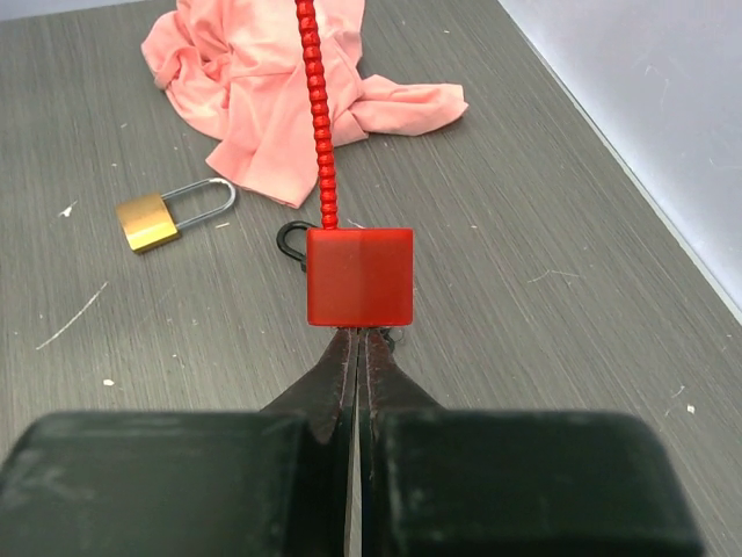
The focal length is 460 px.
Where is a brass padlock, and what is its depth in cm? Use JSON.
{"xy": [145, 219], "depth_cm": 43.9}
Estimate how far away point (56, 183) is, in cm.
46.9
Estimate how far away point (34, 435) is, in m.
0.034
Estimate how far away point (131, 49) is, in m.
0.564
